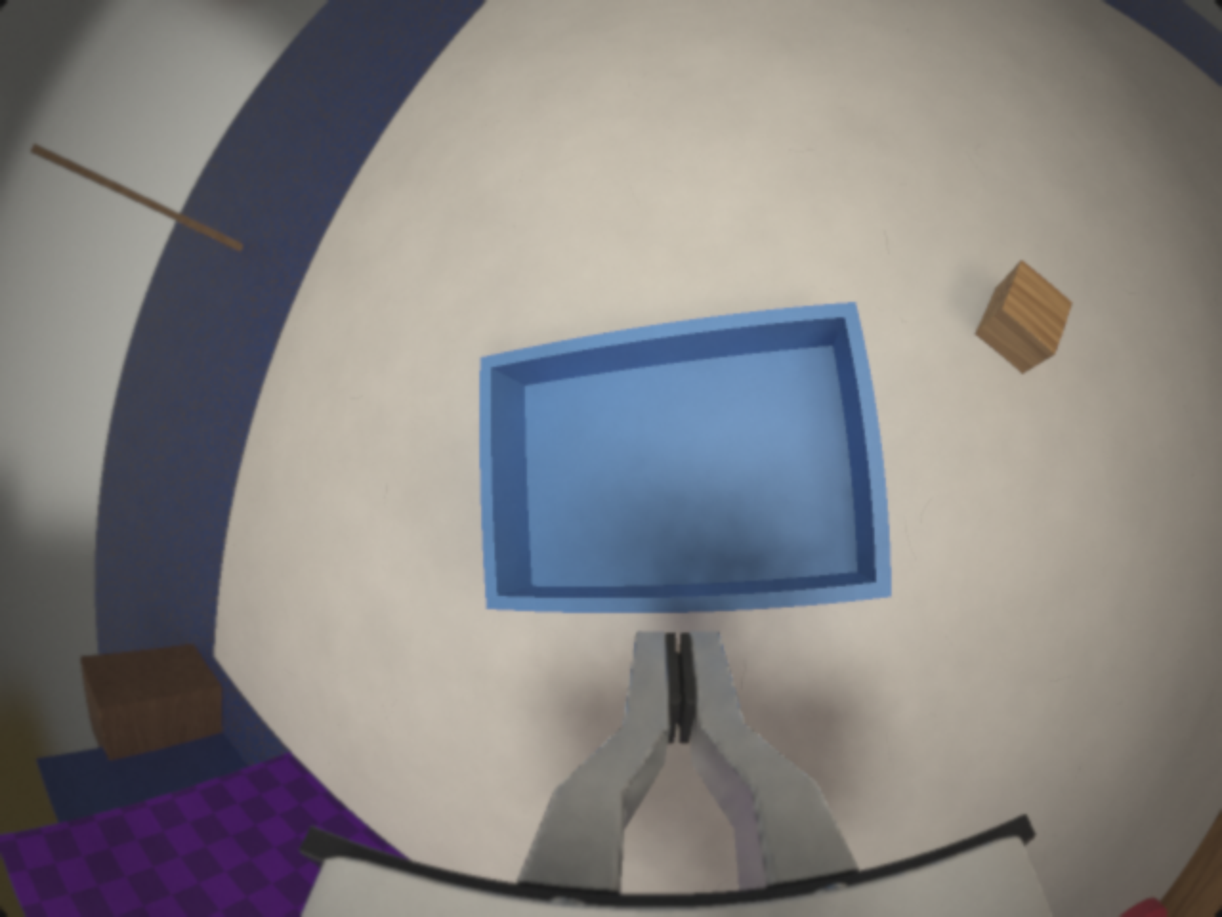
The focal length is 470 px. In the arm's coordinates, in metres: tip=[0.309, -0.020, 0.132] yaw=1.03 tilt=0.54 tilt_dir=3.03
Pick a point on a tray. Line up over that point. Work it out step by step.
Tray: pixel (686, 469)
Going straight down, the gripper lands at: (700, 612)
Offset right in the picture ≈ -0.011 m
Offset up in the picture ≈ 0.054 m
Picture right, in the arm's axes = (cos(yaw), sin(yaw)) = (cos(1.03), sin(1.03)) = (0.515, 0.857)
Picture up, in the arm's axes = (-sin(yaw), cos(yaw)) = (-0.857, 0.515)
Move = offset right × picture right + offset up × picture up = -0.011 × (0.515, 0.857) + 0.054 × (-0.857, 0.515) = (-0.052, 0.018) m
Goal = tip + move = (0.309, -0.020) + (-0.052, 0.018) = (0.257, -0.002) m
Length of the move = √((-0.052)² + 0.018²) = 0.055 m
Lined up before the move (within 0.02 m)? 0.055 ≥ 0.02, so no
